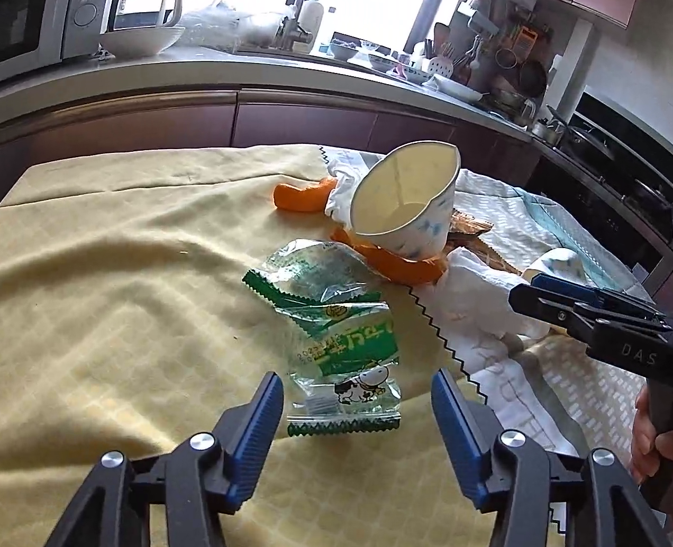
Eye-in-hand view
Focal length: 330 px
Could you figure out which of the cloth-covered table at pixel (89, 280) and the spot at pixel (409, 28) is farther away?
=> the spot at pixel (409, 28)
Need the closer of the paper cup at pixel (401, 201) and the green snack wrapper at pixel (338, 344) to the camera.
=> the green snack wrapper
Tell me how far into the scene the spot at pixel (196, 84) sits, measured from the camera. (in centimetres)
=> approx. 42.0 centimetres
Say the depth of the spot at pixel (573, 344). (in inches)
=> approx. 9.3 inches
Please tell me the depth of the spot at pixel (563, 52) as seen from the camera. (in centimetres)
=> approx. 128.3 centimetres
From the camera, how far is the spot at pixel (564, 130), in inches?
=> approx. 50.7 inches
